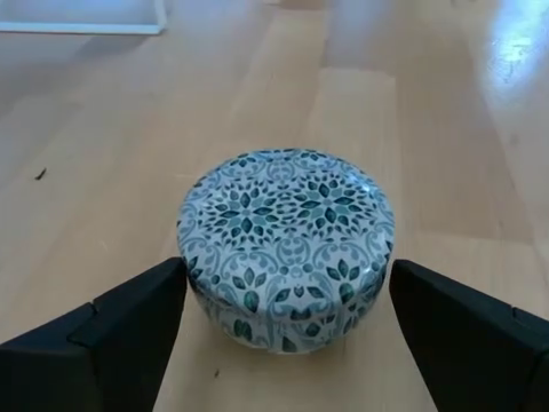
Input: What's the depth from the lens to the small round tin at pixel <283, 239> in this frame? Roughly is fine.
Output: Close to 10 cm.
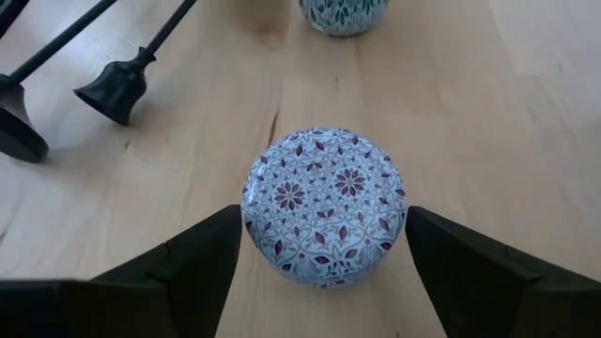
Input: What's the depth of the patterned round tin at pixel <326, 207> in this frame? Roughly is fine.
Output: Close to 10 cm.
